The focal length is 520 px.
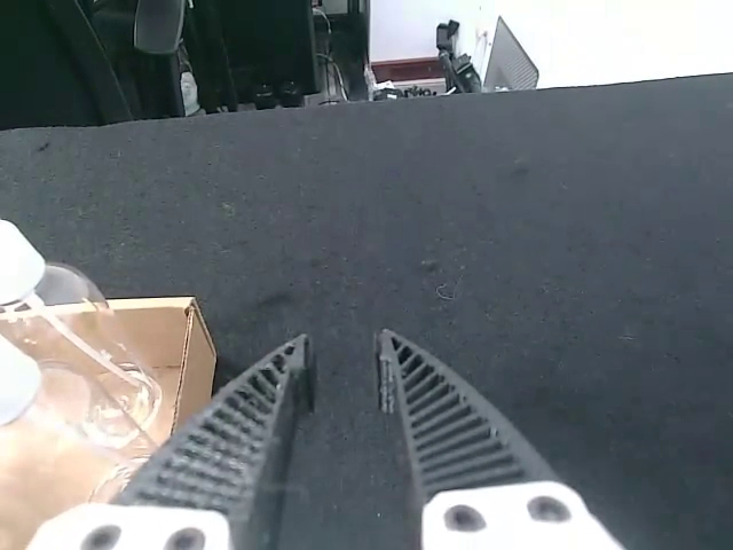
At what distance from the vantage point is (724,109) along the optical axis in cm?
35.7

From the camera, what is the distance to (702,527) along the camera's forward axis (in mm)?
206

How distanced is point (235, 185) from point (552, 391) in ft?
0.72

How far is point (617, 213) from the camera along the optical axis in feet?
1.00

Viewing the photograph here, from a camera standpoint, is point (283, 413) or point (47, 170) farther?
point (47, 170)

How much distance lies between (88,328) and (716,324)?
0.931 ft

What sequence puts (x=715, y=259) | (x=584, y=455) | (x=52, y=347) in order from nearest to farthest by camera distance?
(x=52, y=347), (x=584, y=455), (x=715, y=259)

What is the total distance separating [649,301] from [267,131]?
0.846 ft

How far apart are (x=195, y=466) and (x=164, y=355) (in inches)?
6.31

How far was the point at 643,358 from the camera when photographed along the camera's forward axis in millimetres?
250

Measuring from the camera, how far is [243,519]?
0.08m

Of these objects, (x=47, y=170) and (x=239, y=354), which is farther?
(x=47, y=170)

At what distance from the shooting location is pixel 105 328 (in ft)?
0.62

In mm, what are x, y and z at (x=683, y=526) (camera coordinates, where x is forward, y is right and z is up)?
(206, 130, -103)

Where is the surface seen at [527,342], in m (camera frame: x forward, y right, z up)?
(0.257, 0.083, -0.036)

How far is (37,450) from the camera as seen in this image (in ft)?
0.51

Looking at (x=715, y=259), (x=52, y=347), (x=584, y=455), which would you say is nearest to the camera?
(x=52, y=347)

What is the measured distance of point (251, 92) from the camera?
3.655 ft

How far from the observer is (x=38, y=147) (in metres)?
0.35

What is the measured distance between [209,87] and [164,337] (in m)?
0.97

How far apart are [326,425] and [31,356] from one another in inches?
4.80

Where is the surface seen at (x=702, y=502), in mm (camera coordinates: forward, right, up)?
(211, 141, -96)
